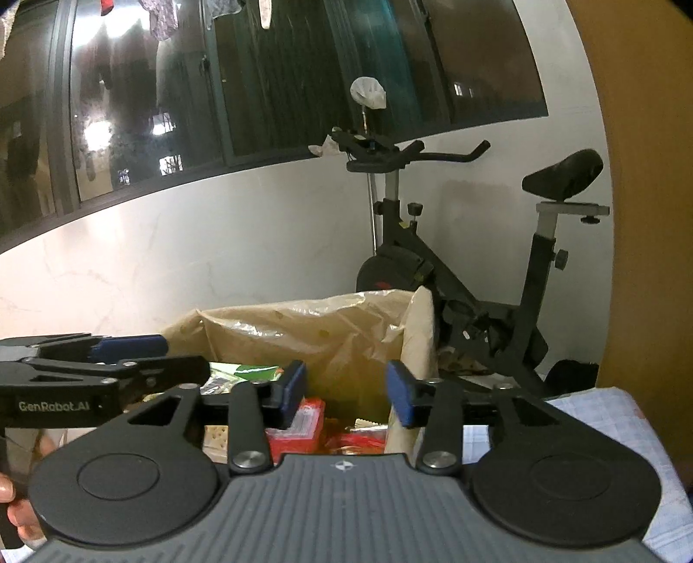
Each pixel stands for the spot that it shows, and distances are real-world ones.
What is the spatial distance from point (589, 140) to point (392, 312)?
92.6 cm

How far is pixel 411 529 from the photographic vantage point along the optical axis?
1.51 inches

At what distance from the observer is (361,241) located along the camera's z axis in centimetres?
153.4

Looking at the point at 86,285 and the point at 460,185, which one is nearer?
the point at 86,285

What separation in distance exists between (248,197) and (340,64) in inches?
36.92

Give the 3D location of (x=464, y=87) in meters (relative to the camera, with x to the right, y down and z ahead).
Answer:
(0.473, -0.810, 1.062)

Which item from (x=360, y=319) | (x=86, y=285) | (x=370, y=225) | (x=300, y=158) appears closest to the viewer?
(x=360, y=319)

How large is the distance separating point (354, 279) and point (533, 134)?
100.7cm

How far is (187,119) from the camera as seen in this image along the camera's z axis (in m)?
1.095

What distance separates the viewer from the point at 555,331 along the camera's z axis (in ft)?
3.263

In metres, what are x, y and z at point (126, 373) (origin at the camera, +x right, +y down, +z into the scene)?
(-0.095, 0.037, 0.111)

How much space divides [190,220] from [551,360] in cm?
145.2

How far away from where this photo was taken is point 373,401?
0.298 meters

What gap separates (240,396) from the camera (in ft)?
0.273

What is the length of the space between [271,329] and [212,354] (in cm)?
10.7

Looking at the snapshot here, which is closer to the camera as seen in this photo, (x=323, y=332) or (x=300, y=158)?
(x=323, y=332)

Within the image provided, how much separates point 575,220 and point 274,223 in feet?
3.643

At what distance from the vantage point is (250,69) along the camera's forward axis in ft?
3.903

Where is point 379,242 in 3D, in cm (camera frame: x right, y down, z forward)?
(16.1, -22.2, 159.4)

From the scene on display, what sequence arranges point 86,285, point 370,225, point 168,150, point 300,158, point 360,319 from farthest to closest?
point 370,225, point 300,158, point 168,150, point 86,285, point 360,319

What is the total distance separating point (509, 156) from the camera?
941mm

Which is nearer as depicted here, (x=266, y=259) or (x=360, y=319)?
(x=360, y=319)

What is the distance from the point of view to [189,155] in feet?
3.707
